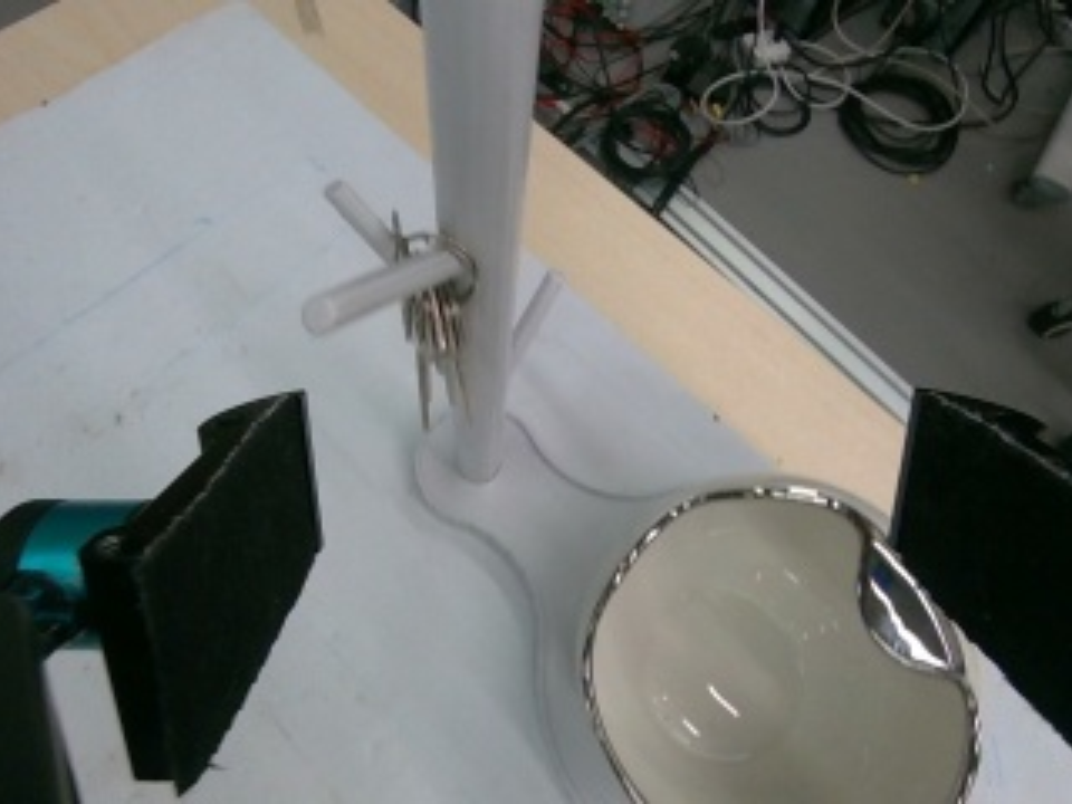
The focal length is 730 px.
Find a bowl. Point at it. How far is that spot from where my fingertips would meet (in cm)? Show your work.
Where the fingertips would meet: pixel (586, 443), depth ≈ 11.2 cm
Bowl: pixel (778, 691), depth ≈ 30.7 cm
Ahead = object depth − fingertip depth = 30.7 − 11.2 = 19.5 cm
Right of the fingertips ≈ 9.7 cm
Down from the fingertips ≈ 11.7 cm
Straight-line distance = √(ahead² + right² + down²) = √(19.5² + 9.7² + 11.7²) = 24.7 cm
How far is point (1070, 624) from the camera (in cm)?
7.4
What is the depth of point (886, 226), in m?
1.264
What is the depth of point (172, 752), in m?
0.066
